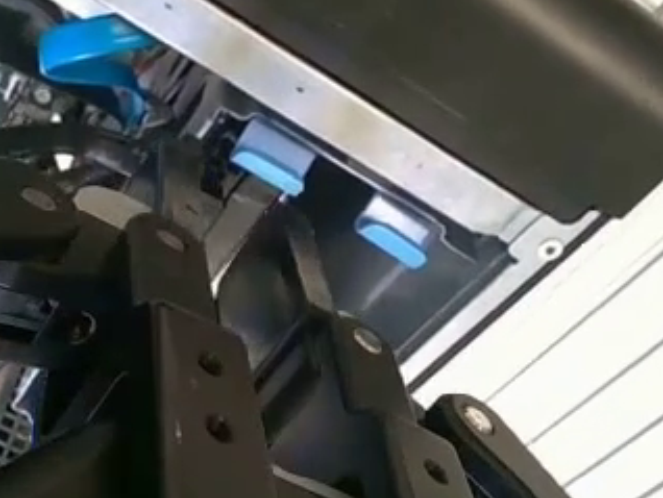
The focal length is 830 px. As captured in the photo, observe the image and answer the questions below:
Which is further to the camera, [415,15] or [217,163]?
[217,163]

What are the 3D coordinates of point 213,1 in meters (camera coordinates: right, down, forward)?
(-0.021, -0.044, 0.143)

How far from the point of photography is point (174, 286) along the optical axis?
0.111 metres

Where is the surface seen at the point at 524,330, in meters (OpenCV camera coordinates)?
(0.090, 0.038, 0.411)

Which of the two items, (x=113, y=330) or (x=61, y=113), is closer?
(x=113, y=330)

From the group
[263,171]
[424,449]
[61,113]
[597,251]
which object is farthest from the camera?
[597,251]

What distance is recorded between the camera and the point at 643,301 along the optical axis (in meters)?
0.400

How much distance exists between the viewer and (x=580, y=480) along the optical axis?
47.2cm

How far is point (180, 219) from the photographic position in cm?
13.2

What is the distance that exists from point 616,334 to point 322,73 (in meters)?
0.301

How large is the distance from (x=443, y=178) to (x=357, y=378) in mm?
60

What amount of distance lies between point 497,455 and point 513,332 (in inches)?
11.92

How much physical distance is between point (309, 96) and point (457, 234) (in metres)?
0.054

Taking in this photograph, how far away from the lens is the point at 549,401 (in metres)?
0.437

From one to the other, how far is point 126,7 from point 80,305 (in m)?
0.062

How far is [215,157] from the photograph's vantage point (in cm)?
18.0

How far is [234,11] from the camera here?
0.474 ft

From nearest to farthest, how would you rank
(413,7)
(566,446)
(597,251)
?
(413,7)
(597,251)
(566,446)

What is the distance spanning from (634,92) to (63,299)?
109 mm

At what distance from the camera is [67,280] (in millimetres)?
104

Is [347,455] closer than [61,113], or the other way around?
[347,455]

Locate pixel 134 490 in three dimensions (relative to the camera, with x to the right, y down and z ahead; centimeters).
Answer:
(-1.9, 2.3, 7.8)

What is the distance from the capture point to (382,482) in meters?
0.095
